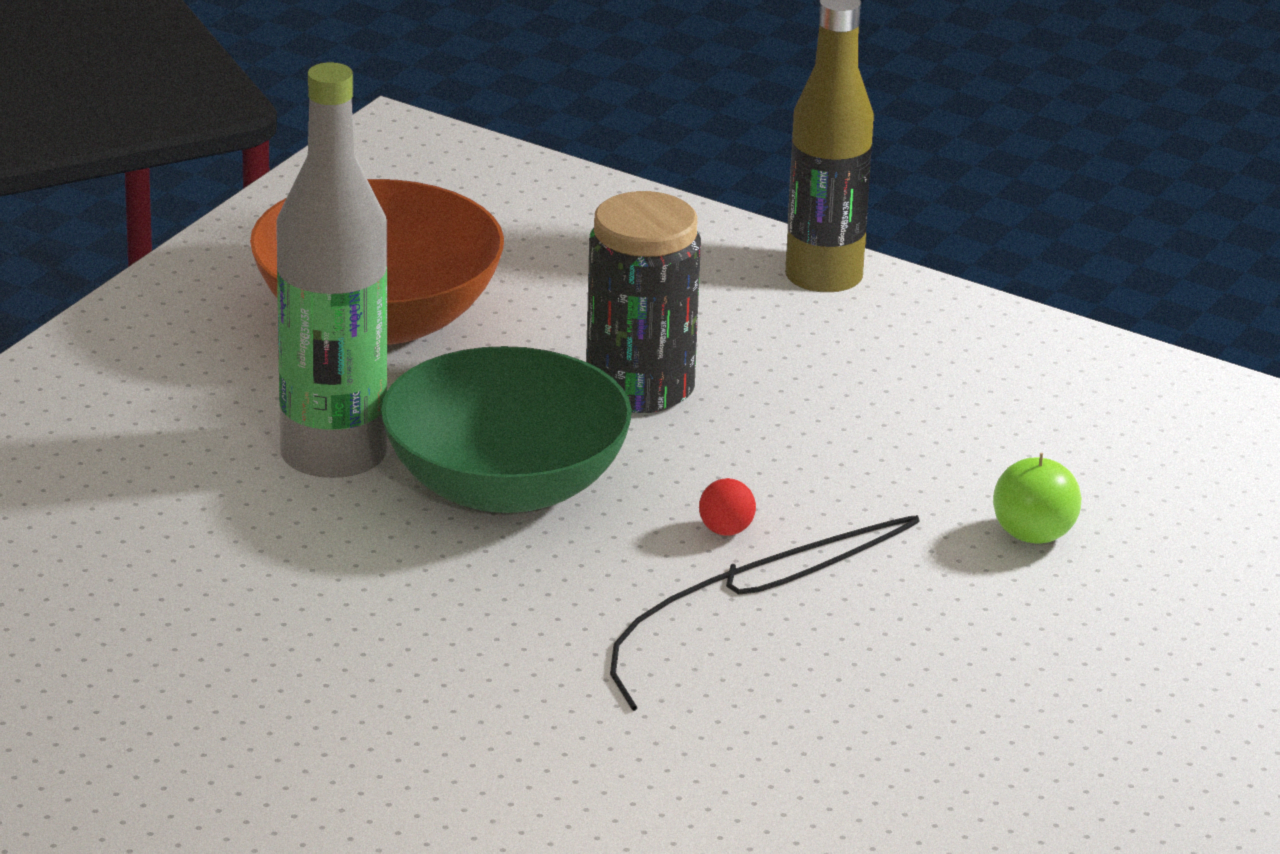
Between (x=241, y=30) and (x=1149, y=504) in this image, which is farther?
(x=241, y=30)

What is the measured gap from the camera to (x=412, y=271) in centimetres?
331.8

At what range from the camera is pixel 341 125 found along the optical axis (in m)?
2.968

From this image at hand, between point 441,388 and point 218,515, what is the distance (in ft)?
0.633

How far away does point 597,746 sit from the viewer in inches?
111.09

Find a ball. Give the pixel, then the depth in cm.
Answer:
(727, 506), 301.3 cm

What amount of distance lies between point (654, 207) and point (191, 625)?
47.4 centimetres

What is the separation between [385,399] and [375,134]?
0.511 meters

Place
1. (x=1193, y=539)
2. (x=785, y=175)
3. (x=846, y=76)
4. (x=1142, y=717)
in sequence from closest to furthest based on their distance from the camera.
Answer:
1. (x=1142, y=717)
2. (x=1193, y=539)
3. (x=846, y=76)
4. (x=785, y=175)

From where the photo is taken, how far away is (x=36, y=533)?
9.891 ft

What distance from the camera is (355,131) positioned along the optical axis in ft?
11.583

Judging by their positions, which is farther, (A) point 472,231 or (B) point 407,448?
(A) point 472,231

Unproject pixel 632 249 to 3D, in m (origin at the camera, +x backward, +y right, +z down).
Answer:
(-3.100, -0.005, -0.126)

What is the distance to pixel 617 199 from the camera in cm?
314.3

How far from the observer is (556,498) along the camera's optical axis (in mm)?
3019

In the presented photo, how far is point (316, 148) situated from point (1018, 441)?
0.562 m

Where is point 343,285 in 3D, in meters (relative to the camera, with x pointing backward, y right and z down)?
(-3.006, -0.204, -0.097)

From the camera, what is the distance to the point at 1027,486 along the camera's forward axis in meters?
3.009
